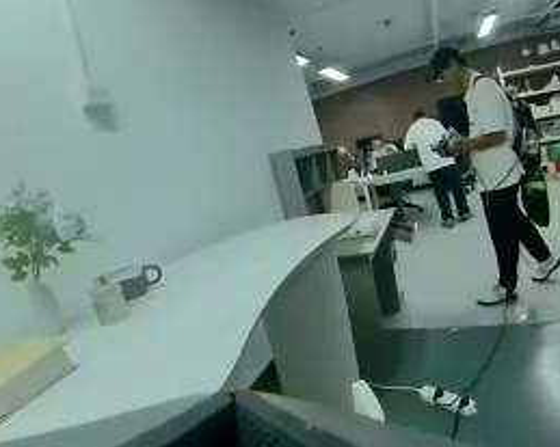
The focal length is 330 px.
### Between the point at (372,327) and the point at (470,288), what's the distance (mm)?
1116 millimetres.

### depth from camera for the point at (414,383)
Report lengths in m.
1.205 metres.

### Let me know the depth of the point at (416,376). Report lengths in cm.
124.2 centimetres.

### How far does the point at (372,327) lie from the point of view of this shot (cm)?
171.6 centimetres.

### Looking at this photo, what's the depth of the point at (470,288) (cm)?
231.7 centimetres.

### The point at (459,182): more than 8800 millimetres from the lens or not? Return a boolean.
False

